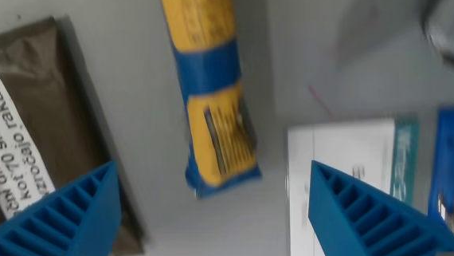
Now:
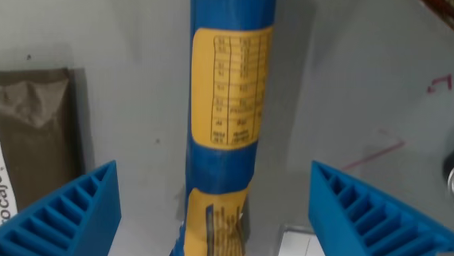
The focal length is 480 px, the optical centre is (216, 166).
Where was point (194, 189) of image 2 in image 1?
[189, 97]
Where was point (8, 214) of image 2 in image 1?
[37, 170]
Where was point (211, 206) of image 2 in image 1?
[208, 108]
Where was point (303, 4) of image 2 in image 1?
out of view
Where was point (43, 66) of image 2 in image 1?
[33, 22]
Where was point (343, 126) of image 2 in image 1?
[317, 10]
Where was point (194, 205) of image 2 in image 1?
[193, 113]
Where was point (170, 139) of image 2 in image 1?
[161, 64]
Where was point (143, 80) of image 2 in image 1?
[123, 13]
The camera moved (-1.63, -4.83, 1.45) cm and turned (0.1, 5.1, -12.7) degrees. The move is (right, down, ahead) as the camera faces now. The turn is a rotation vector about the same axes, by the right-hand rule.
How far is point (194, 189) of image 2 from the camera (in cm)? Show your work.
Match in image 1: (189, 97)
Lens distortion: small
Without the rotation = (189, 97) rotated by (-0.1, -5.1, 12.7) degrees = (162, 88)
Disparity in y = 88 - 189 = -101 px
Pixels from centre = 88 - 166 = -78 px
Depth = (focal length · move down - pixels from centre · move ahead) / disparity = (480 · (-4.83) - (-78) · 1.45) / (-101) = (-2318.4 - (-113.1)) / (-101) = -2205.3 / (-101) = 21.8 cm
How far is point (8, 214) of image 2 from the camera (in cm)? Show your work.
Match in image 1: (37, 170)
Lens distortion: small
Without the rotation = (37, 170) rotated by (-0.1, -5.1, 12.7) degrees = (-10, 125)
Disparity in y = 125 - 214 = -89 px
Pixels from centre = 125 - 166 = -41 px
Depth = (focal length · move down - pixels from centre · move ahead) / disparity = (480 · (-4.83) - (-41) · 1.45) / (-89) = (-2318.4 - (-59.45)) / (-89) = -2258.95 / (-89) = 25.4 cm
